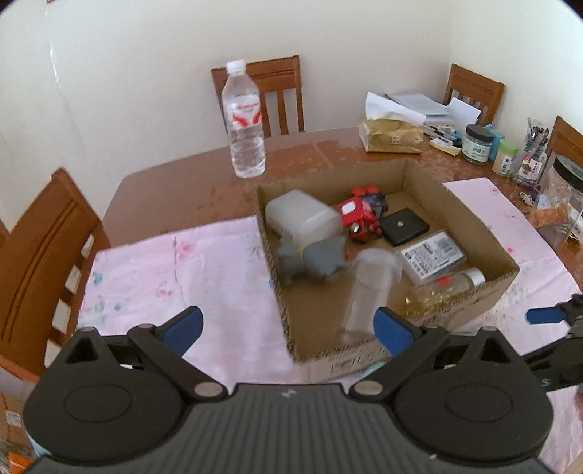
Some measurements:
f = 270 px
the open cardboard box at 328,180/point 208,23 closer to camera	The open cardboard box at 328,180
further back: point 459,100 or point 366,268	Point 459,100
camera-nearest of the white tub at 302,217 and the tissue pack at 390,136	The white tub
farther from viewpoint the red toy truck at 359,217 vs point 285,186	Point 285,186
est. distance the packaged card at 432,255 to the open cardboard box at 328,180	6.9 inches
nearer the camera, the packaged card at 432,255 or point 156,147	The packaged card at 432,255
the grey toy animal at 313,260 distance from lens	10.5 inches
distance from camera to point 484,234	10.0 inches
